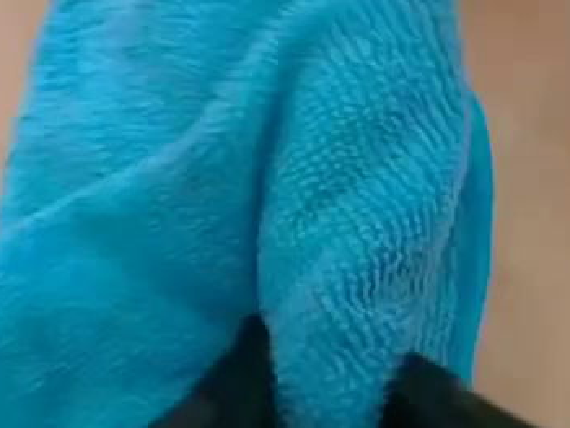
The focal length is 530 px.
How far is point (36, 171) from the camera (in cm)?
11.0
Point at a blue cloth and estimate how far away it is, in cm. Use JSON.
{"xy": [249, 163], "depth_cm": 10.1}
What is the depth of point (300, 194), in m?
0.09
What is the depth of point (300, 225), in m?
0.09
